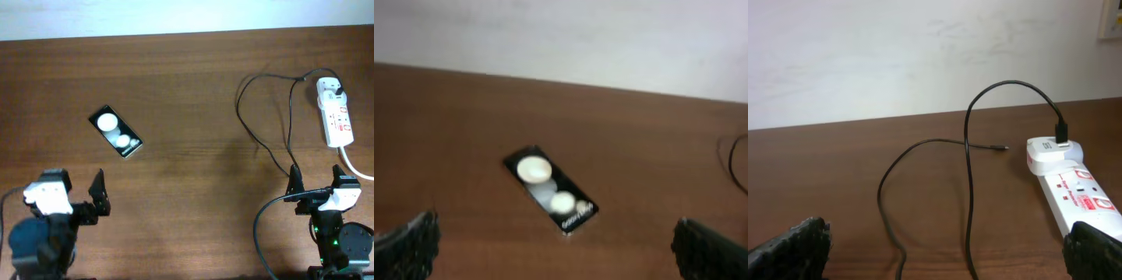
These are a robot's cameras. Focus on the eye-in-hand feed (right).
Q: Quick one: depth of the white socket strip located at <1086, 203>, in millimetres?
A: Its depth is about 282 millimetres.
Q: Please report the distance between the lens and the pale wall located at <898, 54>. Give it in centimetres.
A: Maybe 56.8 centimetres.
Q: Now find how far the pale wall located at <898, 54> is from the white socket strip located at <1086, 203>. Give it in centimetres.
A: Approximately 46.7 centimetres.
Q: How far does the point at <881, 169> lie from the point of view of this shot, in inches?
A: Approximately 17.4 inches.
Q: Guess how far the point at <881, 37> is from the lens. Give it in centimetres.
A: 55.3 centimetres.
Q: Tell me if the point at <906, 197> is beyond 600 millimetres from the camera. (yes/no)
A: no
